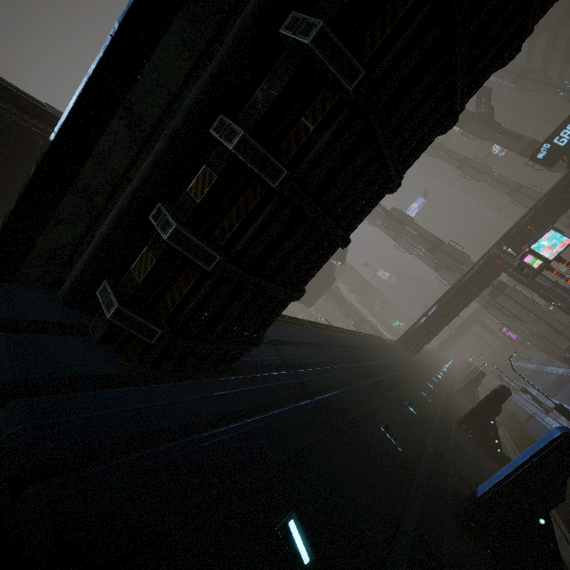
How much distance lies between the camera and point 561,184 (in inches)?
1091

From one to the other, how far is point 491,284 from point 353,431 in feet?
118

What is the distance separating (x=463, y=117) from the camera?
4096cm

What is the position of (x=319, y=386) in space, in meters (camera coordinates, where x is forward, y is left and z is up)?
(8.38, -0.98, -2.87)

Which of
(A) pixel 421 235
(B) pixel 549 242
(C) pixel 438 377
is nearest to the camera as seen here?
(B) pixel 549 242

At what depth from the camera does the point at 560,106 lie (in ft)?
220

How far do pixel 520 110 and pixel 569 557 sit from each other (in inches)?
3581

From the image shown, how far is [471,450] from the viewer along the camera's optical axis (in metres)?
15.2

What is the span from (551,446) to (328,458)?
18.2 feet

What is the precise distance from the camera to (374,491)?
256 inches

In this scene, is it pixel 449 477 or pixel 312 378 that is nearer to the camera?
pixel 312 378

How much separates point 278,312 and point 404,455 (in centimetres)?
706

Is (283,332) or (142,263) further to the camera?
(283,332)

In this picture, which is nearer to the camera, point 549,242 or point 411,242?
point 549,242

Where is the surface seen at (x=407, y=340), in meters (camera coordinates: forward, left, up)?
(29.51, -12.30, -5.57)

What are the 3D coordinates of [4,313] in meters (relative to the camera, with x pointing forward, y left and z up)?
(3.70, 3.42, -0.35)

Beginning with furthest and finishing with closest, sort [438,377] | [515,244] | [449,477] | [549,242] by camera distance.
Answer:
[438,377] > [515,244] > [549,242] > [449,477]

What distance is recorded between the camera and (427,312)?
29.7 metres

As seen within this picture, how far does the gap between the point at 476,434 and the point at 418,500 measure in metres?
13.4

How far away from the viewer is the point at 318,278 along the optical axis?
1657 inches

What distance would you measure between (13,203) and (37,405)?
246 cm

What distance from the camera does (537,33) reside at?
50.5 m

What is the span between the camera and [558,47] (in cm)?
4861
